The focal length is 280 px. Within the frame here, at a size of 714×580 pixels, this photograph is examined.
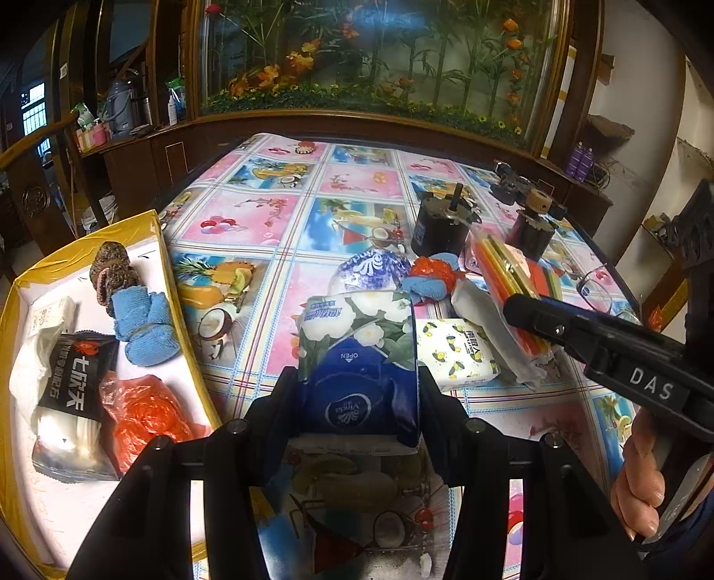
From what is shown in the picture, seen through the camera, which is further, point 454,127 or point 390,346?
point 454,127

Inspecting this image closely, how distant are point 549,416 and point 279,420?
0.220 metres

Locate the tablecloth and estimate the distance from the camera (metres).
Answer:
(250, 214), 0.328 metres

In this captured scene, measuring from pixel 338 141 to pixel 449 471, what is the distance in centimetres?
70.5

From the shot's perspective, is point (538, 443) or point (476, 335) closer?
point (538, 443)

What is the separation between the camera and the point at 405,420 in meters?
0.095

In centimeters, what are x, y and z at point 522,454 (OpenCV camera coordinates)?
(5.0, 4.6, 6.1)

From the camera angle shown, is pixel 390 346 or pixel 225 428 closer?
pixel 225 428

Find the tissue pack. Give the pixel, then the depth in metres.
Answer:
[361, 357], 0.110 metres

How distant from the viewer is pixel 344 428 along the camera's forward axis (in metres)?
0.096

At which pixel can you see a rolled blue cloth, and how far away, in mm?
(143, 325), 151 mm

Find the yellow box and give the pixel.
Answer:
(26, 285)

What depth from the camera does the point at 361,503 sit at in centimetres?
13.1

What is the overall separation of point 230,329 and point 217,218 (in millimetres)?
185

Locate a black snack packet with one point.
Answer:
(76, 379)

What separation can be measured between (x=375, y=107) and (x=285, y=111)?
0.430 m

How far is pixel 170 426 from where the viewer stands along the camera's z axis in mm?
118

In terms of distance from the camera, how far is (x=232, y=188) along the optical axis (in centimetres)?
36.6

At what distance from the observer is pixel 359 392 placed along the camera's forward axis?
0.103m

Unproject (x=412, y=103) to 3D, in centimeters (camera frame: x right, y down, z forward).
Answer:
(27.3, -95.4, 106.1)

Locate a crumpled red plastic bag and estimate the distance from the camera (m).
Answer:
(143, 410), 0.113 m

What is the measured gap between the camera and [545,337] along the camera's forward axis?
0.382ft

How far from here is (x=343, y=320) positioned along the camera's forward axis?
0.399ft
